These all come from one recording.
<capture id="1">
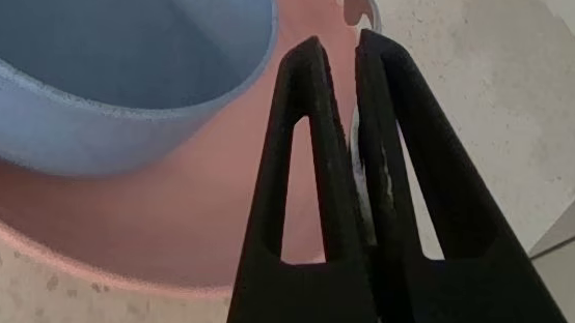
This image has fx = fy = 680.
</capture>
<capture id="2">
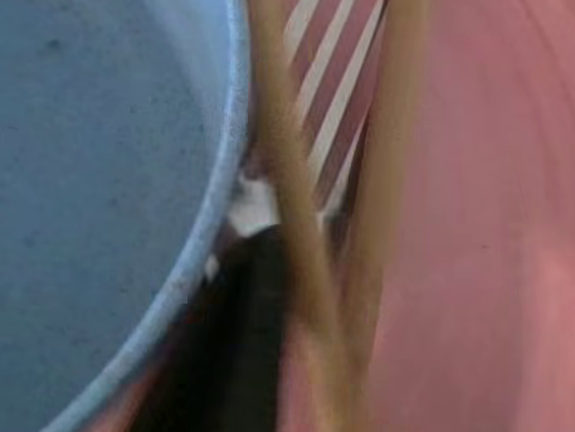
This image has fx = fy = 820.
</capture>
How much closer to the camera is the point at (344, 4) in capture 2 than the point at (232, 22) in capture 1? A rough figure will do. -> 6 cm.
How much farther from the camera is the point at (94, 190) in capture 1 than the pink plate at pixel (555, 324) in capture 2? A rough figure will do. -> 6 cm.
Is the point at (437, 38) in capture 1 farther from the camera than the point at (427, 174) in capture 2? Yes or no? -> Yes.
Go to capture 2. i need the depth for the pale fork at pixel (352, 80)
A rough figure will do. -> 17 cm.
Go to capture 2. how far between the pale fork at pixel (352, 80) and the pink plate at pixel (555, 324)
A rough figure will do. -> 6 cm.
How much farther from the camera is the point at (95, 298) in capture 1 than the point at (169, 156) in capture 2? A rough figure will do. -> 6 cm.
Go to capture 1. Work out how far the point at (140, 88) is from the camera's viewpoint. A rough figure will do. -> 23 cm.
